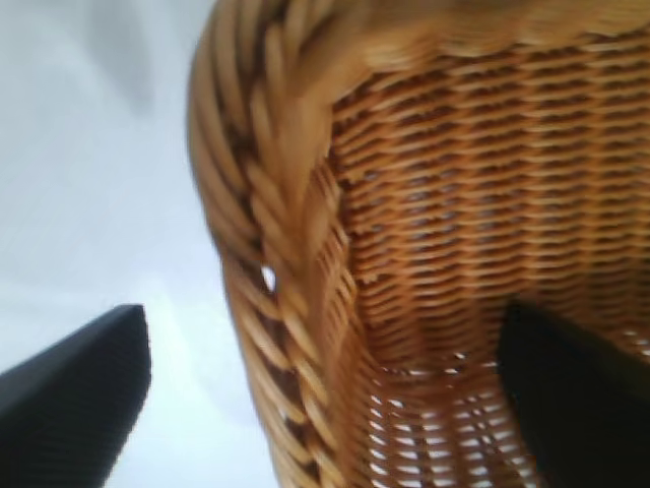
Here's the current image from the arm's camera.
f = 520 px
1. What's the distance from my viewpoint to pixel (287, 179)? (in cm) Leave out the unit.
9.2
2. dist pixel (287, 179) to pixel (634, 281)? (in cm) Leave out the unit.
17.0
3. Ranking pixel (228, 61) and pixel (210, 290) by distance from the camera, which comes out farther?
pixel (210, 290)
4. Is the distance from the camera to pixel (634, 281) smaller than the distance from the camera to pixel (252, 90)?
nope
